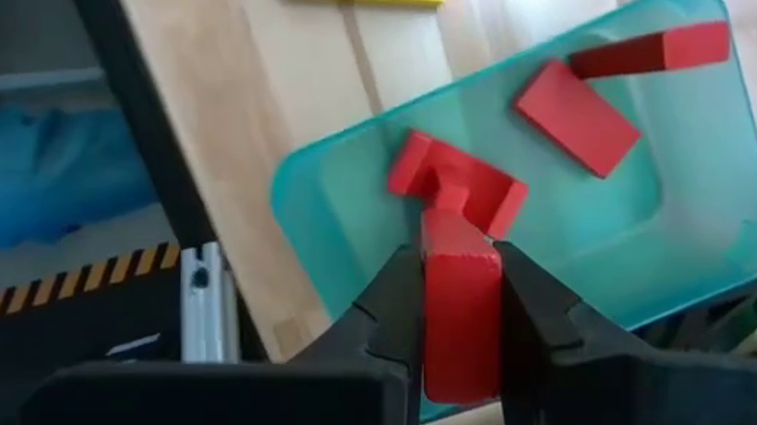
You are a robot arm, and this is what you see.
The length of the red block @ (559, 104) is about 6.0 cm.
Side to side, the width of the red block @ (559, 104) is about 3.1 cm.
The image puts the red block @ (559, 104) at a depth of 22.9 cm.
